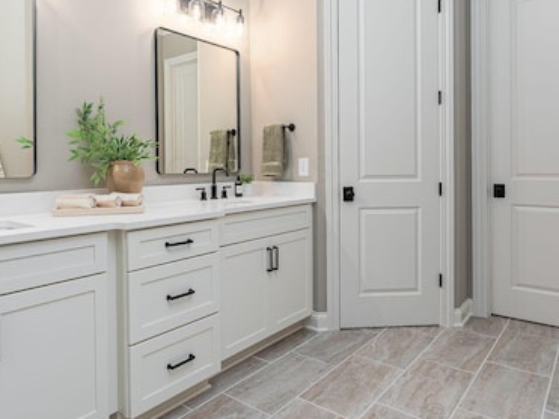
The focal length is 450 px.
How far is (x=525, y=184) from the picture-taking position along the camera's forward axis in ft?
10.3

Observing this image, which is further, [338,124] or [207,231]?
[338,124]

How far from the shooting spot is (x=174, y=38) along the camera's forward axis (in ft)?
8.48

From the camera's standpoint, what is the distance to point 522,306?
10.8 ft

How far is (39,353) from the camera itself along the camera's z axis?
1.50 meters

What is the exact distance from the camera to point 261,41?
3.13m

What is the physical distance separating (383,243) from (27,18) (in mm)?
2391

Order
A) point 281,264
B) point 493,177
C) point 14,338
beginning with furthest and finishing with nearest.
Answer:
point 493,177, point 281,264, point 14,338

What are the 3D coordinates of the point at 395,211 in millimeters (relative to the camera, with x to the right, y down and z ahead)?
(734, 3, 3015)

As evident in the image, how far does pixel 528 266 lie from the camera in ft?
10.6

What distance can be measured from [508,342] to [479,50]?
187cm

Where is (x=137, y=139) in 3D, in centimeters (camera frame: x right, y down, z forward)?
(-79, -39, 240)

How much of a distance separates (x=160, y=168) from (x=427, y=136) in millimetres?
1699

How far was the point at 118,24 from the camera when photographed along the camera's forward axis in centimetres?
228

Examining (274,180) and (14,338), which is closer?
(14,338)

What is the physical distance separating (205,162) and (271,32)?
1048mm

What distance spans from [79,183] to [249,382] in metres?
1.31

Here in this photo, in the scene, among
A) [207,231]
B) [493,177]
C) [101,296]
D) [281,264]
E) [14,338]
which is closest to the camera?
[14,338]

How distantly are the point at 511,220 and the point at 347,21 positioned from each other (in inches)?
68.3

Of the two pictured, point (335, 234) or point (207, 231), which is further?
point (335, 234)

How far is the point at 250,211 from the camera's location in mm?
2439

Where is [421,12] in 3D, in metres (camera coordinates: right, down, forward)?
(0.90, -1.27, 2.89)

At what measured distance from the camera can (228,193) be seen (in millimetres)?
3037
